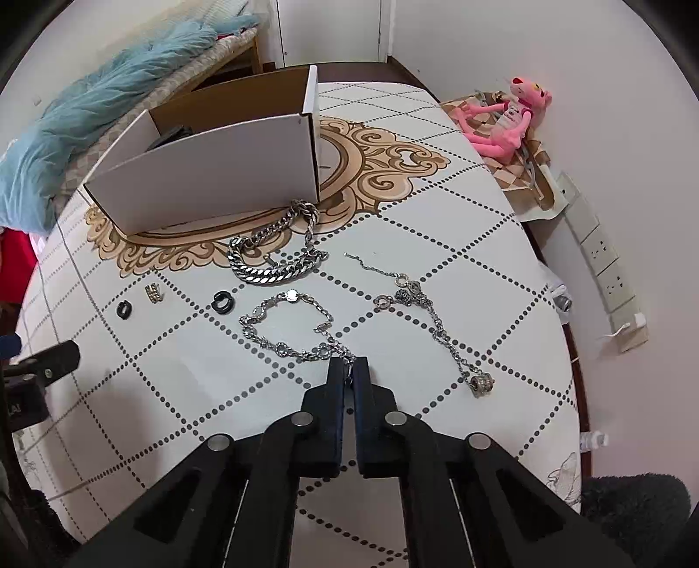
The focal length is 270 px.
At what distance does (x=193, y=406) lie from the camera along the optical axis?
0.120 m

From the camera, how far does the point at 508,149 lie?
0.542 metres

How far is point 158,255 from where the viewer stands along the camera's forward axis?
16.6cm

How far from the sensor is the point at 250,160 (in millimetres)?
140

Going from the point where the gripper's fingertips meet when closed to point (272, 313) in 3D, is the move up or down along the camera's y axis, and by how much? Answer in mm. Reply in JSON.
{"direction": "up", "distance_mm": 28}

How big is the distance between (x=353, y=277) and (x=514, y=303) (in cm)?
10.3

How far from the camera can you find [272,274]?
152 mm

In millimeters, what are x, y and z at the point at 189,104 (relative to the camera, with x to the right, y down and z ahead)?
(-154, -188, 178)

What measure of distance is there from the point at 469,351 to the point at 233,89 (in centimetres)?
28.4

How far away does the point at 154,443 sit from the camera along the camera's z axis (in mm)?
108

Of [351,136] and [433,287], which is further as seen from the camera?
[351,136]

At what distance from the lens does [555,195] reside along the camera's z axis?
1.578 feet

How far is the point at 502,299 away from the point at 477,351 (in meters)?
0.040

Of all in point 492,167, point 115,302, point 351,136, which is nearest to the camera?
point 115,302

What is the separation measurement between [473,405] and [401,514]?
0.066m

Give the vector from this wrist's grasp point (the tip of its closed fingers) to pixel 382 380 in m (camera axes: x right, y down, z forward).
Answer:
(0.016, 0.005, -0.001)

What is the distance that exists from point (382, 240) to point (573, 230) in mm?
620

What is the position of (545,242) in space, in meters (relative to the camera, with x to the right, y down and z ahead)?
(0.547, -0.151, 0.588)

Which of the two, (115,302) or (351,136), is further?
(351,136)

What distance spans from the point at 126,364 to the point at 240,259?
0.351ft

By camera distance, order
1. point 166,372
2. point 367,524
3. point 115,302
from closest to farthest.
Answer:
point 367,524 < point 166,372 < point 115,302

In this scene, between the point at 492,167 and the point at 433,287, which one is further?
the point at 492,167

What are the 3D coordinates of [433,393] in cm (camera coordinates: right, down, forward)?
(4.3, 4.8, 12.4)

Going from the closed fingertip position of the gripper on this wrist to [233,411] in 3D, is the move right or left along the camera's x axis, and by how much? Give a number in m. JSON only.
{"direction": "left", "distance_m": 0.059}

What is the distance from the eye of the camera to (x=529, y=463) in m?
0.101

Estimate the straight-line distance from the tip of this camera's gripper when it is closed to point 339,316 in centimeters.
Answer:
3.1

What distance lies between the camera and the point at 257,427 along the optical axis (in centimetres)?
11.7
